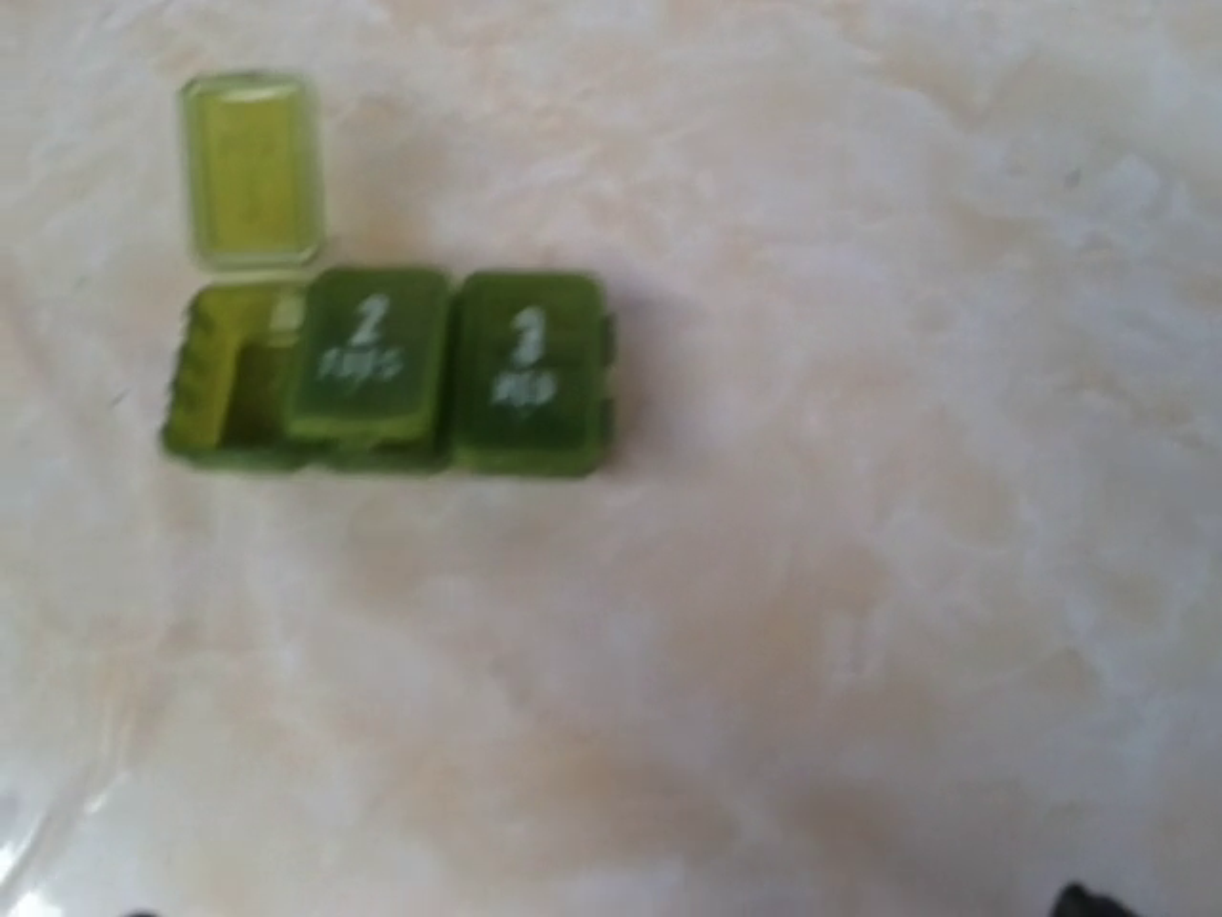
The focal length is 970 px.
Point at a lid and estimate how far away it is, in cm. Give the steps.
Location: (249, 123)
Endpoints: (245, 74), (260, 268)
Size in the image = √((260 - 245)² + (268 - 74)²) = 195 px
True size ≈ 4.0 cm
Distance = focal length × true size / size in the image = 970 × 4.0 / 195 = 19.9 cm
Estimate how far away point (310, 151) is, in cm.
18.8
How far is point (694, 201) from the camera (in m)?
0.221
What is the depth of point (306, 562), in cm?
19.5
